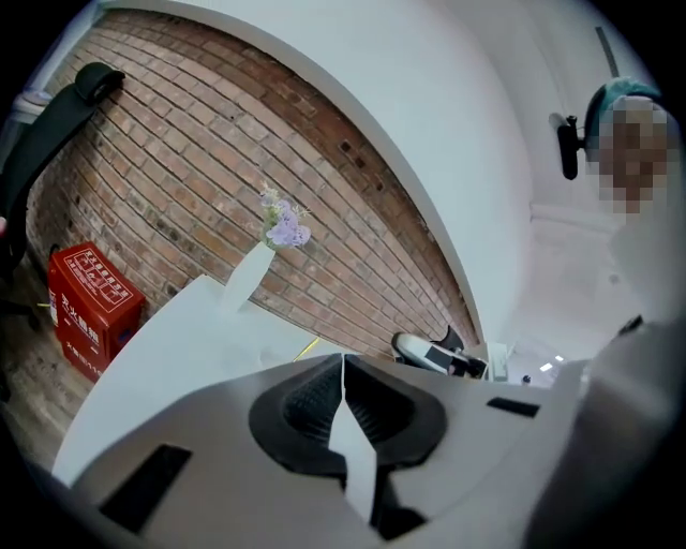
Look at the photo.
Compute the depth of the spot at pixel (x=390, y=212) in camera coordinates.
About 63.8 cm
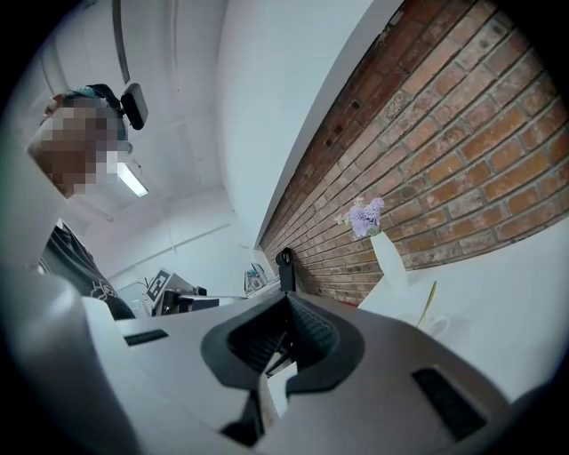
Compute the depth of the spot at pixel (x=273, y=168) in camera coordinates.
About 75.2 cm
